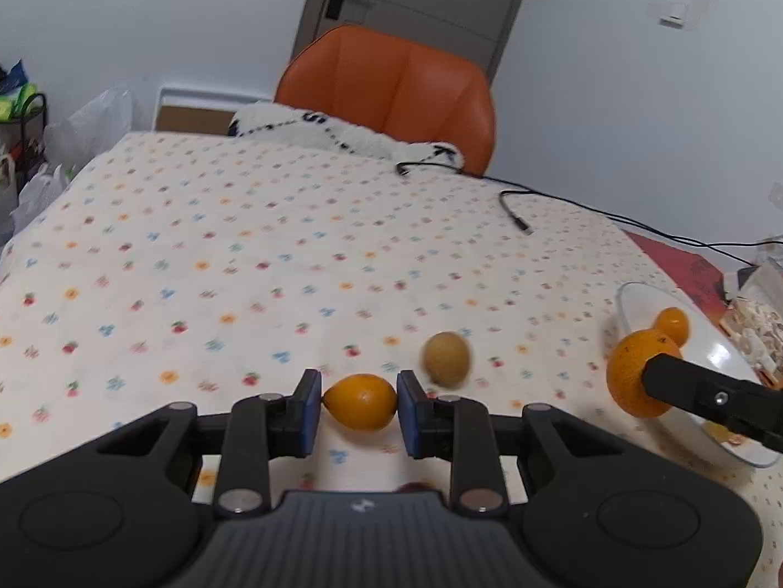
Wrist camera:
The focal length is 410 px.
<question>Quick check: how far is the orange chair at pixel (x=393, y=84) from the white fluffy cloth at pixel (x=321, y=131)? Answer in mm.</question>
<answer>229 mm</answer>
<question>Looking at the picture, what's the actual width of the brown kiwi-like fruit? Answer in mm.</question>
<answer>27 mm</answer>
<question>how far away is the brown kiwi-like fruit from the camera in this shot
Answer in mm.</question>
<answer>199 mm</answer>
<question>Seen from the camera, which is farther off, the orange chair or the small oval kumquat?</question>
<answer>the orange chair</answer>
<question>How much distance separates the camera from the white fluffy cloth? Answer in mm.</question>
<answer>750 mm</answer>
